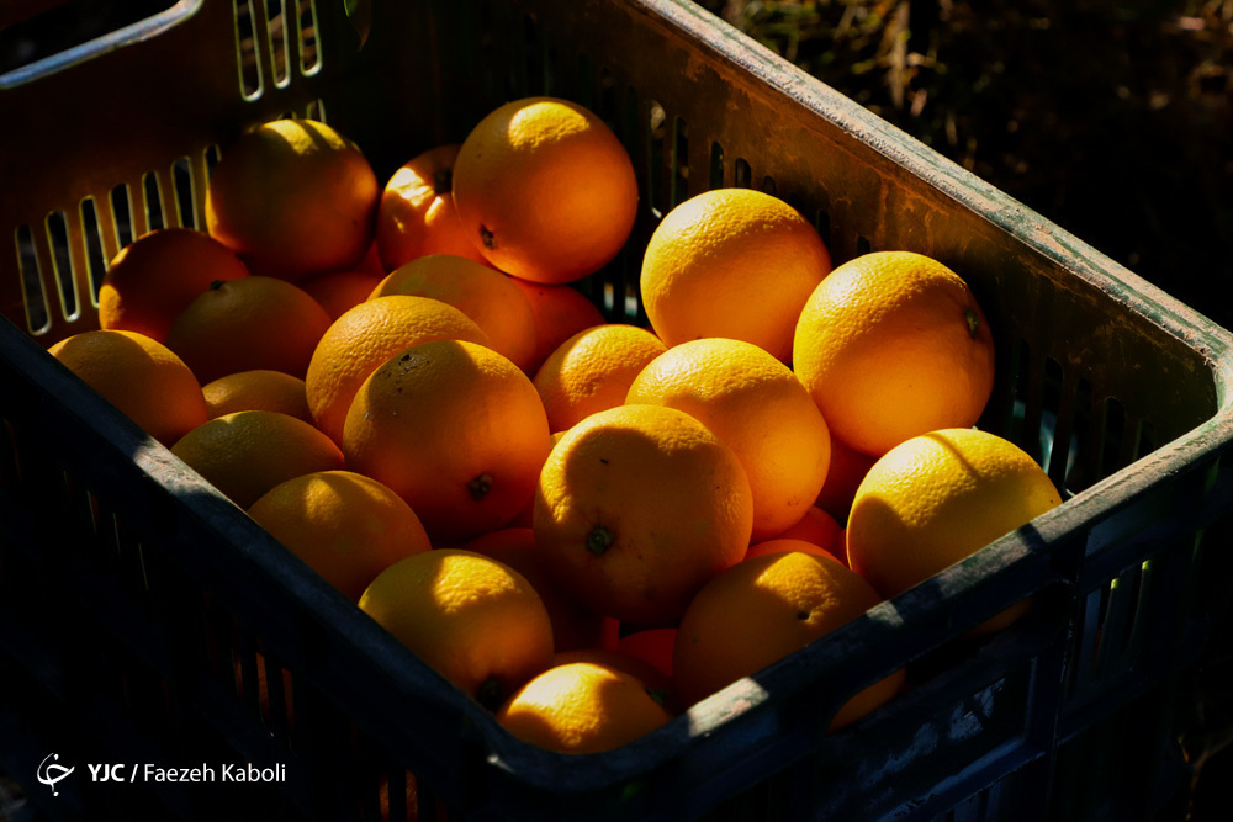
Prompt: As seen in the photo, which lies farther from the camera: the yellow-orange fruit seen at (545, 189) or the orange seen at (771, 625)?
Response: yellow-orange fruit

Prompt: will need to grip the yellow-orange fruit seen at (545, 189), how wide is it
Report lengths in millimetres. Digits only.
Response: 80

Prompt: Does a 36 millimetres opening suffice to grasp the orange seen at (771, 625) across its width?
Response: No.

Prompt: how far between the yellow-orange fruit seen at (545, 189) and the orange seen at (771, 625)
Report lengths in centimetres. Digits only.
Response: 26.1

